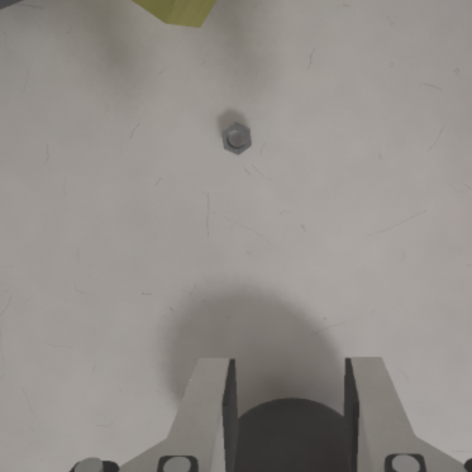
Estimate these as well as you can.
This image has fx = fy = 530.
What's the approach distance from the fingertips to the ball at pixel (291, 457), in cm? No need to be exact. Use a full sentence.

The approach depth from the fingertips to the ball at pixel (291, 457) is about 3 centimetres.

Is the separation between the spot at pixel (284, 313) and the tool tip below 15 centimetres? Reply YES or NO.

YES.

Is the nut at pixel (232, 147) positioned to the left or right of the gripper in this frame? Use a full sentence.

Aligning the TCP with the nut at pixel (232, 147) requires a shift to the left.

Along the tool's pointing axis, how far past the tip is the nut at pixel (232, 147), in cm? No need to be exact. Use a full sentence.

The approach-axis offset between the TCP and the nut at pixel (232, 147) is 7 centimetres.

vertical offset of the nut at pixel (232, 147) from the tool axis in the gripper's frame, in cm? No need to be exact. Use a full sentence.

In the gripper's frame, the nut at pixel (232, 147)'s up/down displacement from the approach line is 5 centimetres up.

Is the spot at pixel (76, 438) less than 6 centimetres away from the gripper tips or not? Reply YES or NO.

NO.

